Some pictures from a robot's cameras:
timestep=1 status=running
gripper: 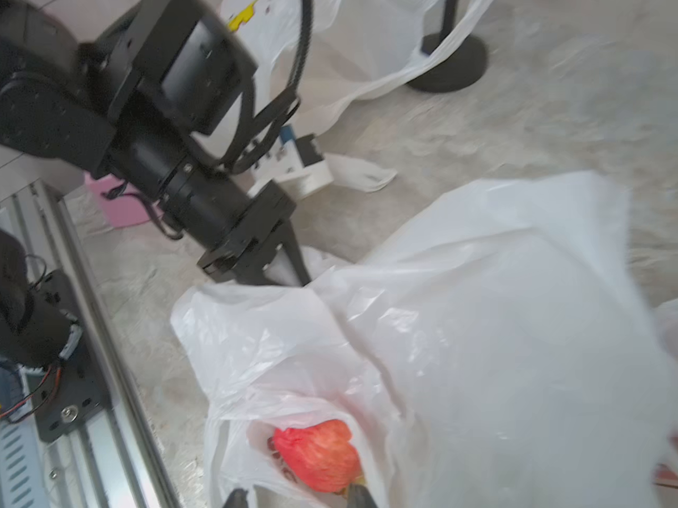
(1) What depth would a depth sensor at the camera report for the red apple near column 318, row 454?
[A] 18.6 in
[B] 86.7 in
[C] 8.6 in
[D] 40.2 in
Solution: [C]
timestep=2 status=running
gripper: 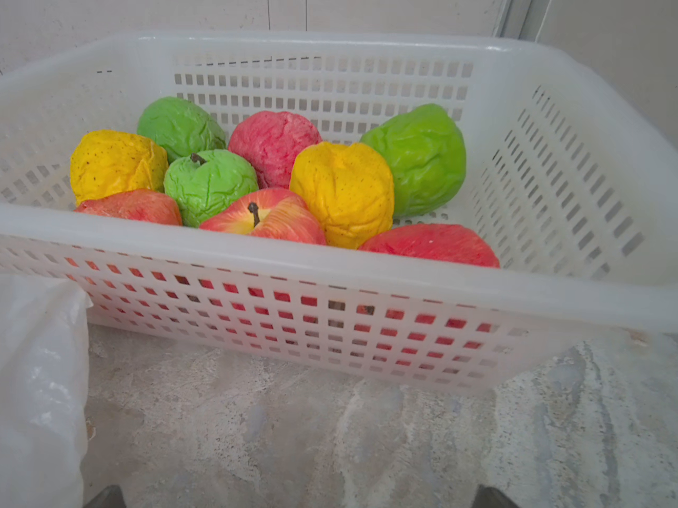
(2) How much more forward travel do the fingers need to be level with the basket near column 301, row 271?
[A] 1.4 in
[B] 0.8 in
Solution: [A]
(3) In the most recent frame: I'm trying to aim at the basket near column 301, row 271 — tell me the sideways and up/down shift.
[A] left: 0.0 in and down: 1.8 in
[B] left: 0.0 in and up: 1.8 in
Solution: [B]
